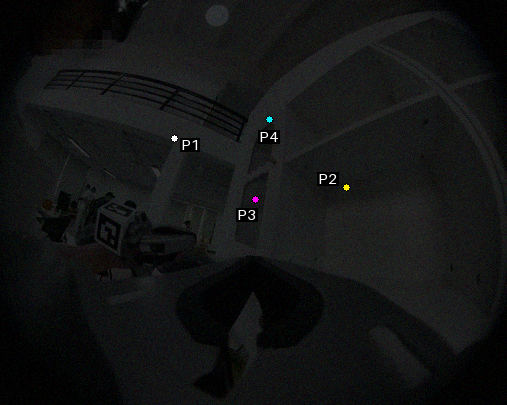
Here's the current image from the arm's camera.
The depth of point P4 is 494 mm.
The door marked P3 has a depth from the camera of 421 mm.
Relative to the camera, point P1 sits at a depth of 1414 mm.
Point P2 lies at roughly 359 mm from the camera.
